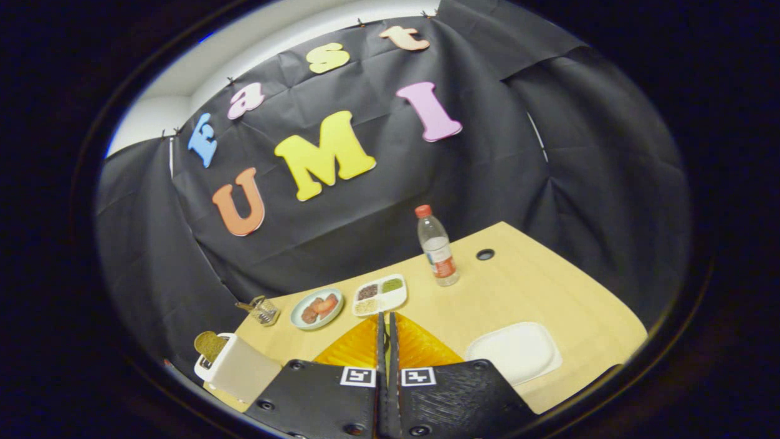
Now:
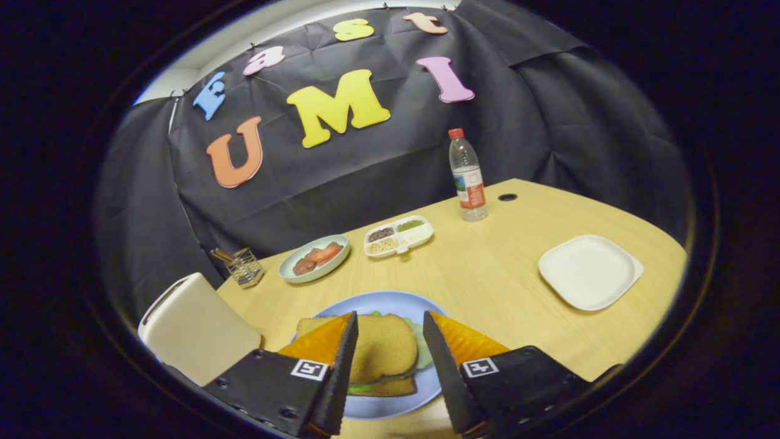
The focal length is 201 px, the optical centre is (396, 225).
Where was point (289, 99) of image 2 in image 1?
[276, 151]
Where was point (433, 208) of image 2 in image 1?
[418, 261]
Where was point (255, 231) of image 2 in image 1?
[268, 272]
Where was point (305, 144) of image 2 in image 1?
[300, 197]
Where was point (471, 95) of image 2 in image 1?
[458, 128]
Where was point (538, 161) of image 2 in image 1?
[535, 189]
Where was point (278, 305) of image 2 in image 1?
[292, 348]
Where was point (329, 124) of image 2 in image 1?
[318, 177]
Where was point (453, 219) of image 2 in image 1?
[429, 281]
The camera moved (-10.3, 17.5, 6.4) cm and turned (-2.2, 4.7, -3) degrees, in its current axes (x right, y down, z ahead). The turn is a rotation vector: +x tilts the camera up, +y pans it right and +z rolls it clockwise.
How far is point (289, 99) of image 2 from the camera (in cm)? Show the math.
Match in image 1: (276, 151)
Lens distortion: too large to triangulate
Estimated depth ≈ 57.5 cm
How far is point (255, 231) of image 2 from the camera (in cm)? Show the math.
Match in image 1: (268, 272)
Lens distortion: too large to triangulate
Estimated depth ≈ 71.0 cm
